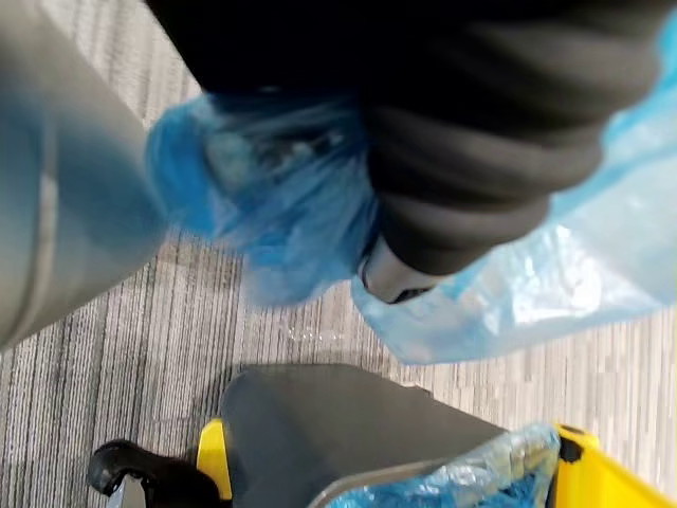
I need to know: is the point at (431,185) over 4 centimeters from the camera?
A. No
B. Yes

B

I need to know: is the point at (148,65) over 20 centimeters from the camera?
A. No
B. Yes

B

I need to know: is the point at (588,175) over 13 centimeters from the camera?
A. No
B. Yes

A

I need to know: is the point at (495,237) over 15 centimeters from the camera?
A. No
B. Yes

A

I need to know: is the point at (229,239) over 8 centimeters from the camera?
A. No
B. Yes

B

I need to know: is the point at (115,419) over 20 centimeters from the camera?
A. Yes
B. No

A

